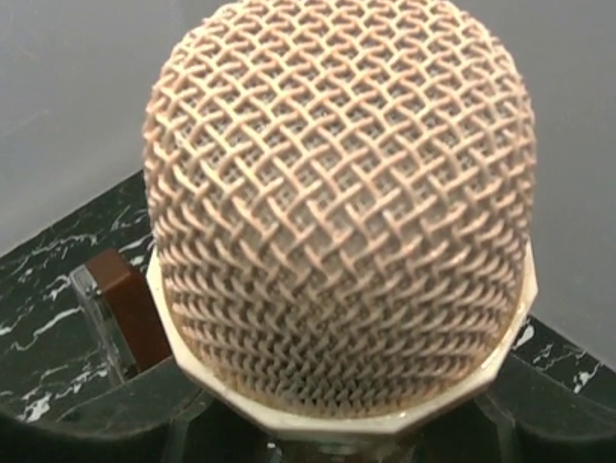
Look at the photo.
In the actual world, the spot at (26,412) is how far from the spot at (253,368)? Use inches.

24.1 inches

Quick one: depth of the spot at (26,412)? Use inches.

23.6 inches

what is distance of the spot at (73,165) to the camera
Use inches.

32.2 inches

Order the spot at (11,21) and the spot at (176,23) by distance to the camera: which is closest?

the spot at (11,21)

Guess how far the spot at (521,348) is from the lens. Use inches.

21.6 inches

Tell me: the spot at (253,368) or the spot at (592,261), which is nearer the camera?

the spot at (253,368)

